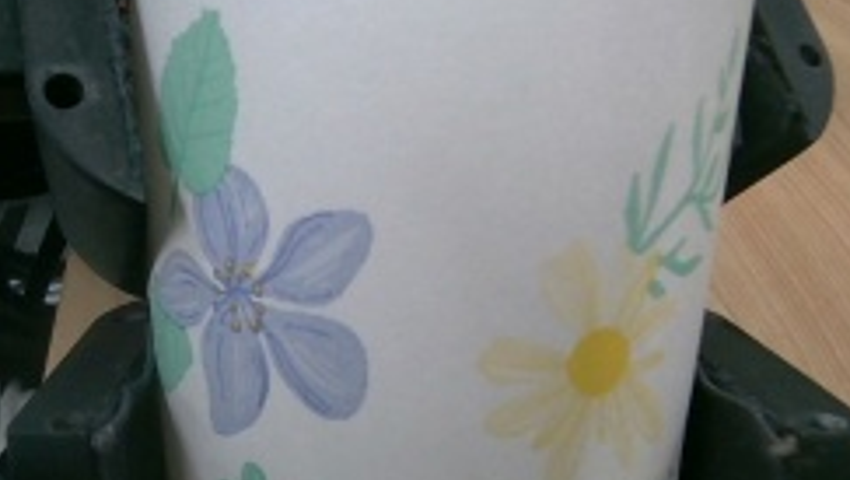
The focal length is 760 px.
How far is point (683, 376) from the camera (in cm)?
7.1
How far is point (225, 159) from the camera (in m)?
0.06
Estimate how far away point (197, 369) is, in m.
0.07
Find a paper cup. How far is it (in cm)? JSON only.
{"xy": [442, 61], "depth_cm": 5.3}
